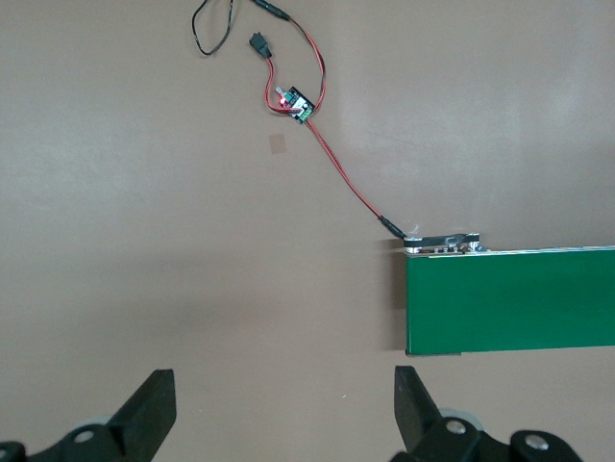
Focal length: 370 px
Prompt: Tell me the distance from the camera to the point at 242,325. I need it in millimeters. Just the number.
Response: 624

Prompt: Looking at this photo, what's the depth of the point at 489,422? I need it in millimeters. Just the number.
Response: 647

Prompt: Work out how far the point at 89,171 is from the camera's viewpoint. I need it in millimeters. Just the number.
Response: 592

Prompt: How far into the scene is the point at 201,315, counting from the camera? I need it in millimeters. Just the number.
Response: 621

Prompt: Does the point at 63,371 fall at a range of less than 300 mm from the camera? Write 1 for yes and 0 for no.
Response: 0

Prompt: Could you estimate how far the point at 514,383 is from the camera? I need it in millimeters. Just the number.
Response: 638

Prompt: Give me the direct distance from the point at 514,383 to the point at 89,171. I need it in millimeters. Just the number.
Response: 792

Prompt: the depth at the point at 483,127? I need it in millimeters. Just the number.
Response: 584

